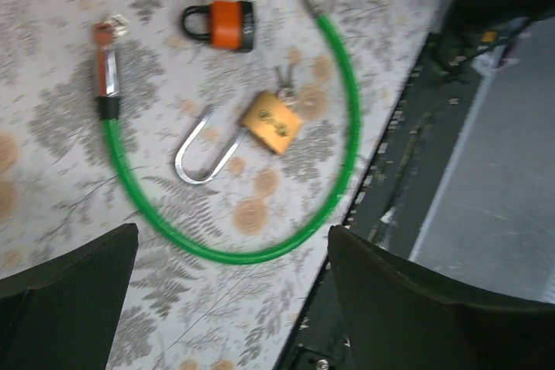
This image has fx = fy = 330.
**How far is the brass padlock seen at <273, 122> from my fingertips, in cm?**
The fingertips are 21.7 centimeters from the brass padlock seen at <273, 122>.

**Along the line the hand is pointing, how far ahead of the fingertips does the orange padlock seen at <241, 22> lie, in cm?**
Around 24.3 centimeters to go.

